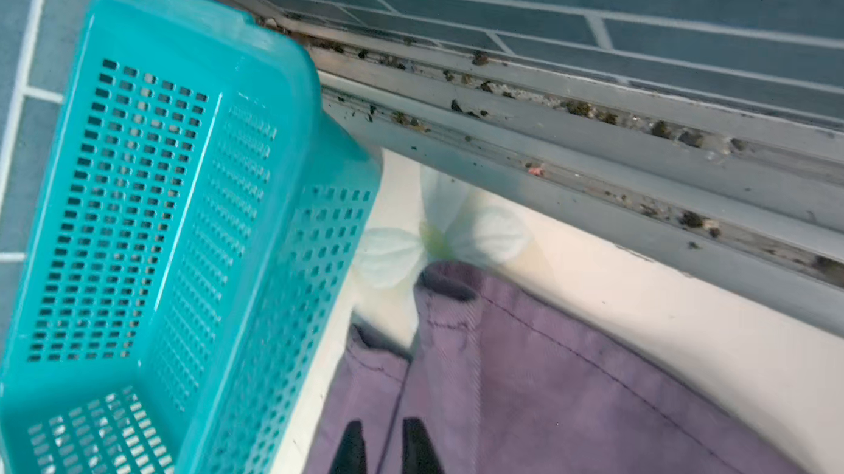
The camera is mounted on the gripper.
Sideways adjustment for the teal perforated basket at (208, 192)? In metres, please. left: 0.150 metres
Sideways adjustment for the cloth at (589, 457)? In metres, please. right: 0.095 metres
What's the depth of the teal perforated basket in this frame? In metres, please. ~0.367 metres
Along the gripper's pointing direction, would the cloth at (589, 457) lie beyond a 0.022 metres advance? Yes or no? yes
How much do I need to move up or down, in my own frame, to center the gripper on the cloth at (589, 457)? In metres, please. down: 0.089 metres
